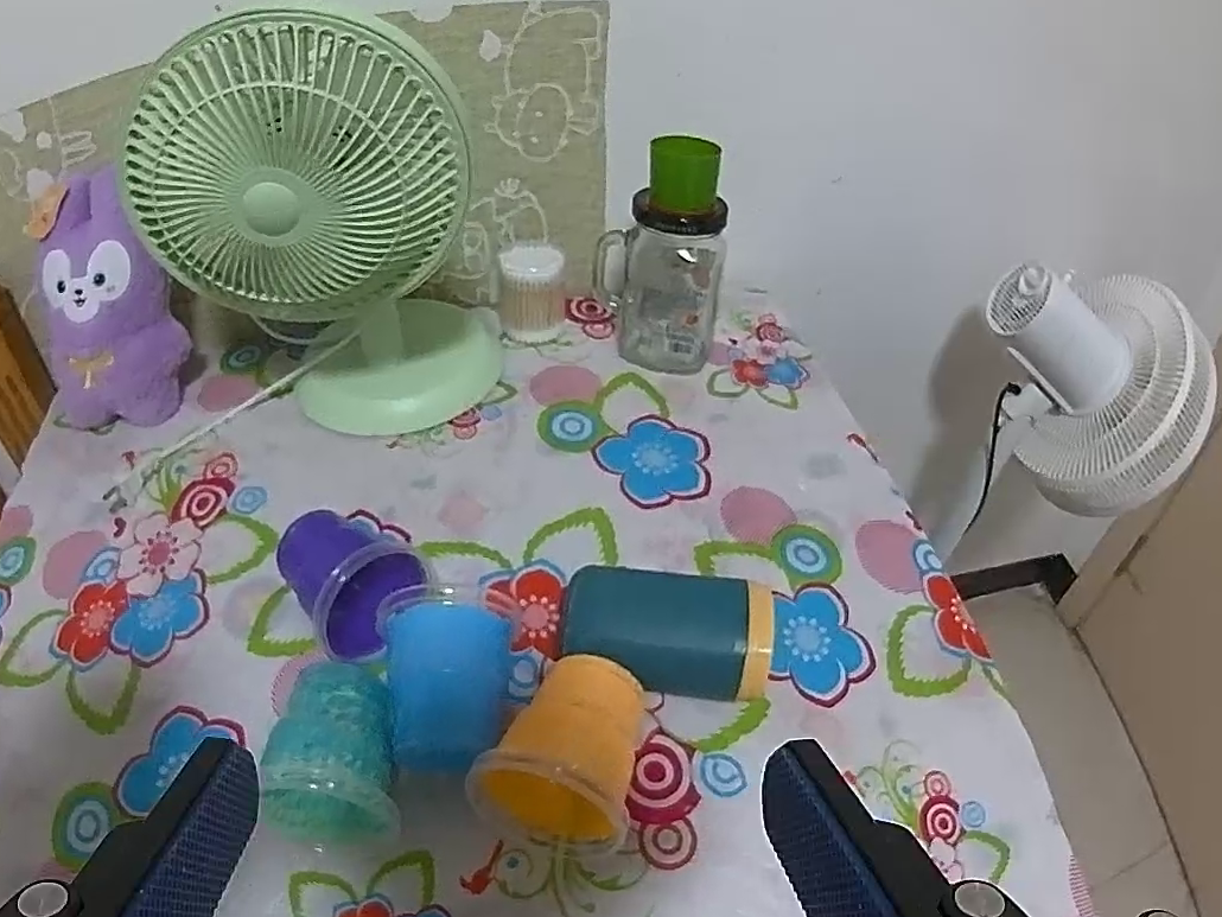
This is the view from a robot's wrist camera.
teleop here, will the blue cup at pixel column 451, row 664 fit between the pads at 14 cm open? yes
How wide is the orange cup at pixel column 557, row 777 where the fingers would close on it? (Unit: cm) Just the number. 5.9
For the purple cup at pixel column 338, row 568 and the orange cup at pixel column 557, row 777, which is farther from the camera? purple cup
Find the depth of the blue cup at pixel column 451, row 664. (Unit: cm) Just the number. 34.9
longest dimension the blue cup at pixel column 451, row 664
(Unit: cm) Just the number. 9.0
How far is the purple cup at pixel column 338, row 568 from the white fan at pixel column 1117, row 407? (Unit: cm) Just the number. 75.6
